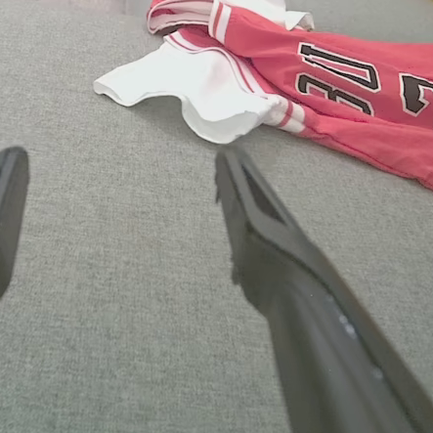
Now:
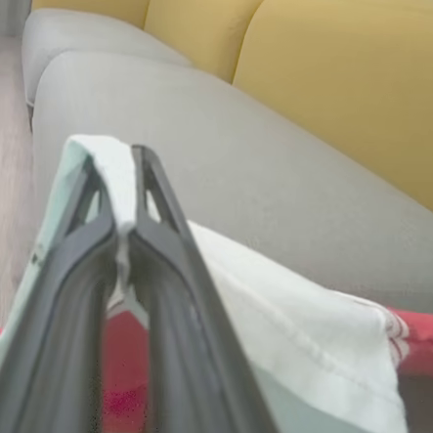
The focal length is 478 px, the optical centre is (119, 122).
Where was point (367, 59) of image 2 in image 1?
out of view
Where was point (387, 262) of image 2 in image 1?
[390, 31]
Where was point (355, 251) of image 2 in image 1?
[365, 21]
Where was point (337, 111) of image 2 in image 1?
out of view
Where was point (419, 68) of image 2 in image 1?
out of view
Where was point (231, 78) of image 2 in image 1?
out of view
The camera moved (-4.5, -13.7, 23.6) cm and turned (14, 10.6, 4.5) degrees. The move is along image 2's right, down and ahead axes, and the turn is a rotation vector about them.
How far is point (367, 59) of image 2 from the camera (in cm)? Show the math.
In image 1: out of view, so can't triangulate
Depth ~ 97.8 cm
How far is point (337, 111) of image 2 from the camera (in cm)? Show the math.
In image 1: out of view, so can't triangulate
Depth ~ 103.4 cm
